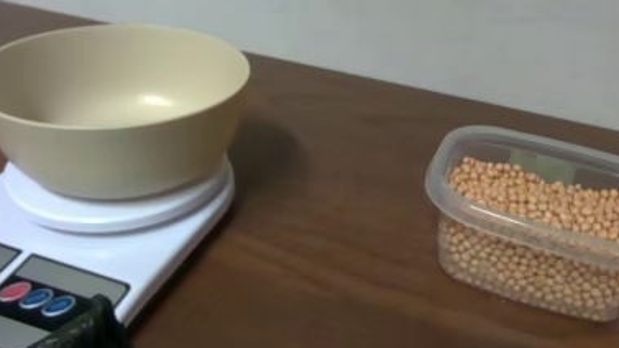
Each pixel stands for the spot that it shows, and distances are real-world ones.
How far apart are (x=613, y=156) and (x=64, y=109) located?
0.401 m

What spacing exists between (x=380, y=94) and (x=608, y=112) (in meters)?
0.254

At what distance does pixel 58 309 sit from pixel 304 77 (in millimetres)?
390

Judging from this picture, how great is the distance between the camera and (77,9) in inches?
29.27

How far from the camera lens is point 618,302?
303mm

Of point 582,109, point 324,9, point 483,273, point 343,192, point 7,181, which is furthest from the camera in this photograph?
point 324,9

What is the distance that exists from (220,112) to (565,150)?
0.241m

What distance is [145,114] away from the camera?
0.433 meters

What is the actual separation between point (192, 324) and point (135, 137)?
0.110m

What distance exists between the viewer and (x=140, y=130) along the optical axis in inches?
11.81

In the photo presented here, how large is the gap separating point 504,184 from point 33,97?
1.092 ft

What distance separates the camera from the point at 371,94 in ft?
1.953

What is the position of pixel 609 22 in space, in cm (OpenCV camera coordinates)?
(30.7, -15.5, 50.4)

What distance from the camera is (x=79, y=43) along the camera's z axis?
0.412m

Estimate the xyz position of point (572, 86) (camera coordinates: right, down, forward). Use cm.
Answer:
(28.9, -9.6, 55.1)

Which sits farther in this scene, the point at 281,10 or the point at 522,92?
the point at 281,10

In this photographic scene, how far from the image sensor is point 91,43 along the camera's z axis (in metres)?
0.416

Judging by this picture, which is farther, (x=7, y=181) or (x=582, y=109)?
(x=582, y=109)

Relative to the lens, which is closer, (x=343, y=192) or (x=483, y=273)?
(x=483, y=273)

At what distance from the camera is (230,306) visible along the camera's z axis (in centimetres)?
33.0

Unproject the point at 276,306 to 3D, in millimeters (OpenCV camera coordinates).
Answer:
(-19, 80, 330)

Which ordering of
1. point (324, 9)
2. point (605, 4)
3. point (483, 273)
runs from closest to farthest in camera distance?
point (483, 273), point (605, 4), point (324, 9)

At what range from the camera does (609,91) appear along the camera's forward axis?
53.8 cm
